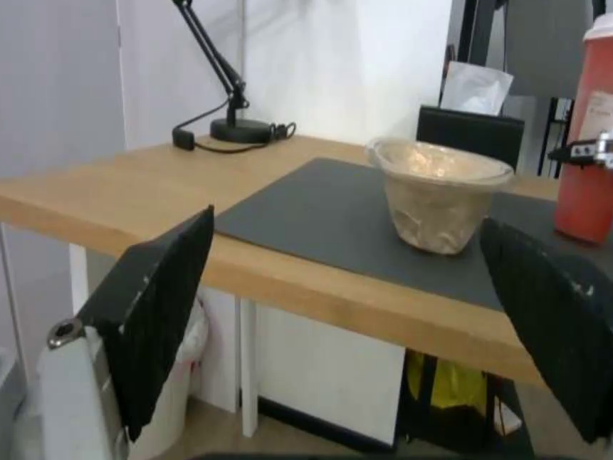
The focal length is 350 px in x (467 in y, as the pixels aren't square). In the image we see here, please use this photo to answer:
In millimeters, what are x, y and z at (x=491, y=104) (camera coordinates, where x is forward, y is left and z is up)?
(702, -386, 196)

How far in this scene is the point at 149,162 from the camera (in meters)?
0.572

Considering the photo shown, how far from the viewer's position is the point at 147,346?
0.089m

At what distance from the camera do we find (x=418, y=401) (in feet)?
3.967

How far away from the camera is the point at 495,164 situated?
14.83 inches

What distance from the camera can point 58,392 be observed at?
2.60 inches

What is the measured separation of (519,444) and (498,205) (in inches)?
34.91

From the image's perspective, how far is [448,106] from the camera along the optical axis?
0.722 m

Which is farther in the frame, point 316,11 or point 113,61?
point 113,61

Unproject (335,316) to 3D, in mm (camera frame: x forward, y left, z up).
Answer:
(279, -24, -53)

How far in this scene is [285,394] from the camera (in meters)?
1.194

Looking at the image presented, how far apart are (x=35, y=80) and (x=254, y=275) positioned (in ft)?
2.729

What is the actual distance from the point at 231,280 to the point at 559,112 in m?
2.691

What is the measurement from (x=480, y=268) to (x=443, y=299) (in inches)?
2.92

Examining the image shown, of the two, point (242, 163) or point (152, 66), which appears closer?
point (242, 163)

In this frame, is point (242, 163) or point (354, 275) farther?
point (242, 163)

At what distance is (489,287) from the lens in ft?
0.970

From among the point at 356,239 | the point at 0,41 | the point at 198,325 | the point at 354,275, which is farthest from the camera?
the point at 198,325

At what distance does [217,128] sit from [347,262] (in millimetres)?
555

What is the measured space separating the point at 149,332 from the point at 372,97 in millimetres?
862

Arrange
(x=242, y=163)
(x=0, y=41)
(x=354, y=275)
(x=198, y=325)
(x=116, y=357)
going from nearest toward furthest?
(x=116, y=357) → (x=354, y=275) → (x=242, y=163) → (x=0, y=41) → (x=198, y=325)

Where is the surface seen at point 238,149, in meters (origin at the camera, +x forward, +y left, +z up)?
(0.684, 0.132, 0.118)

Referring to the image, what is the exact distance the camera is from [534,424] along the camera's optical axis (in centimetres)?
124.6
